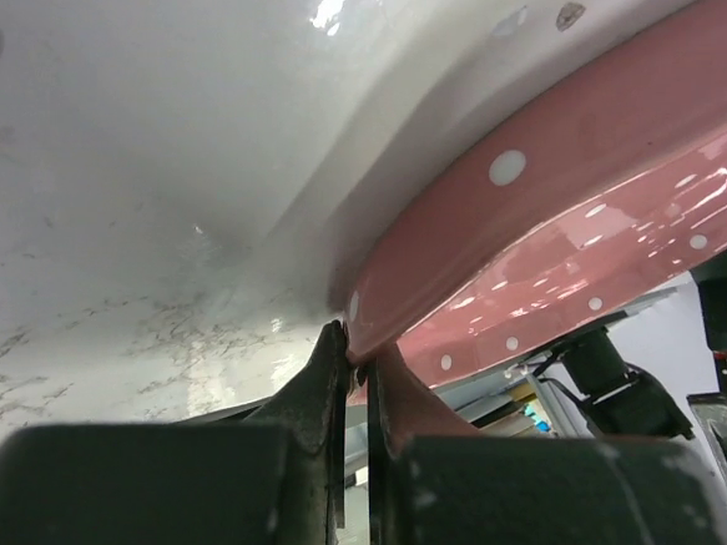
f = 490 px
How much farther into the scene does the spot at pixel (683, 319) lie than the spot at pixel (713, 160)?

about 0.629 meters

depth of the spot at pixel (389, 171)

about 0.091 meters

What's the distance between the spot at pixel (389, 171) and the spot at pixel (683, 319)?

about 0.867 meters

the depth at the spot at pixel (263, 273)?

about 0.107 meters

